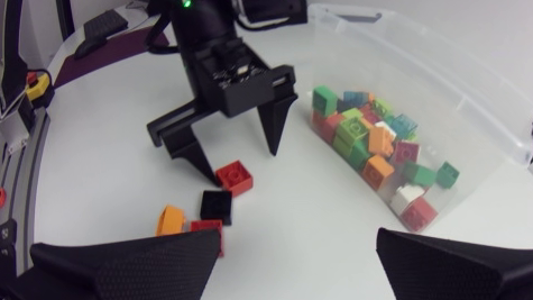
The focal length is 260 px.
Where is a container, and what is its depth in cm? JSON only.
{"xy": [410, 79], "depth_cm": 19.2}
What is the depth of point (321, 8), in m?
0.27
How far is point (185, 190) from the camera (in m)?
0.28
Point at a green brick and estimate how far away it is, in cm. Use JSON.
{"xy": [420, 175], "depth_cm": 23.9}
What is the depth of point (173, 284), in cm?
6.3
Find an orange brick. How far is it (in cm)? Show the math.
Pixel: (377, 171)
Opposite edges: (366, 161), (386, 181)
Size in the image = √((386 − 366)² + (181 − 161)²) = 28 px
Physical size ≈ 3.4 cm
Distance = focal length × physical size / size in the image = 260 × 3.4 / 28 = 31.6 cm
